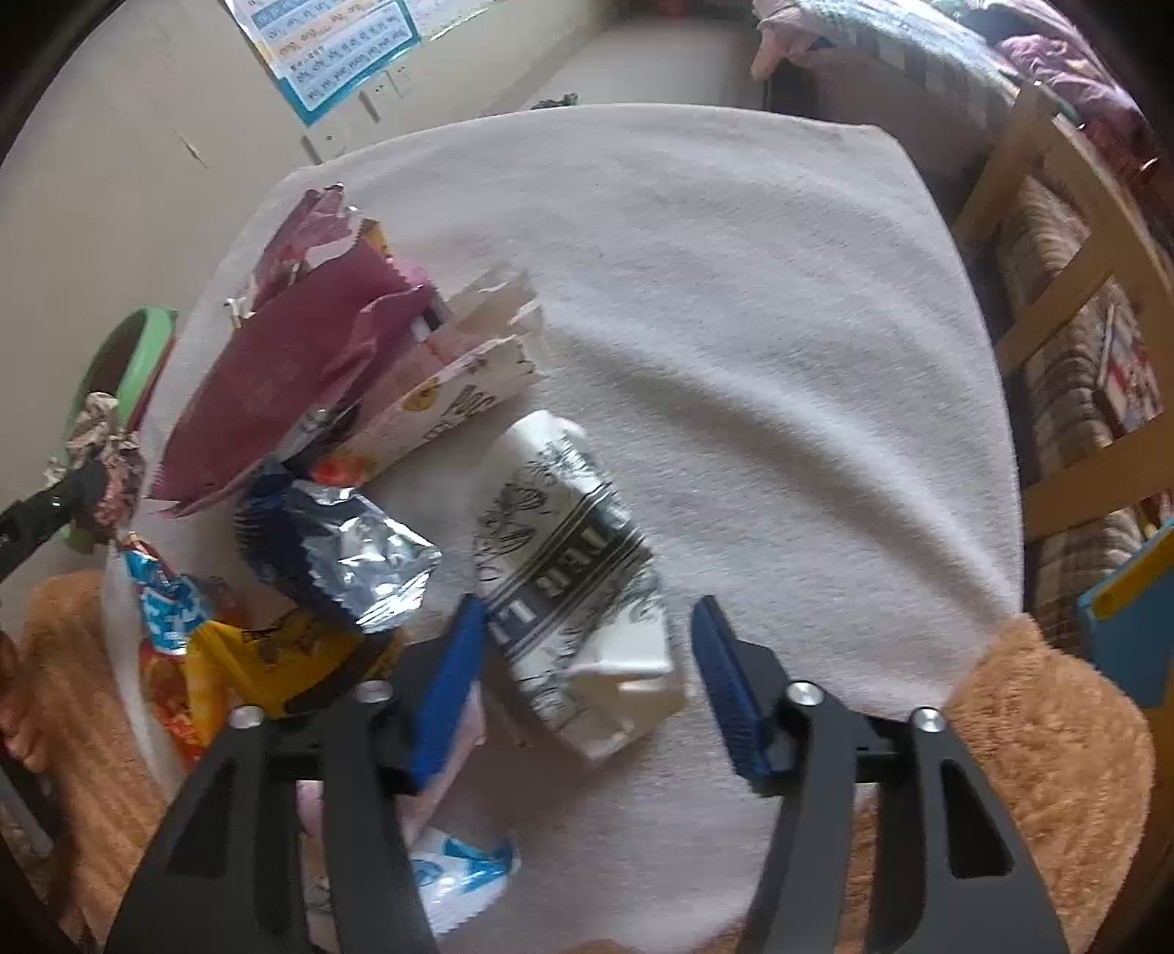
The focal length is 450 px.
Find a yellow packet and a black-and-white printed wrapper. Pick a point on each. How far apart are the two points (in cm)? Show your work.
Yellow packet: pixel (291, 667), depth: about 10.2 cm
Black-and-white printed wrapper: pixel (569, 581), depth: about 11.1 cm
Offset across the image: about 8.5 cm
Depth offset = 11.1 - 10.2 = 0.9 cm
Distance = sqrt(offset across the image^2 + depth offset^2) = sqrt(8.5^2 + 0.9^2) = 8.5 cm
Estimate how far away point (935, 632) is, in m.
0.12
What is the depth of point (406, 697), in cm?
7.4
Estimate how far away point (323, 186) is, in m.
0.25
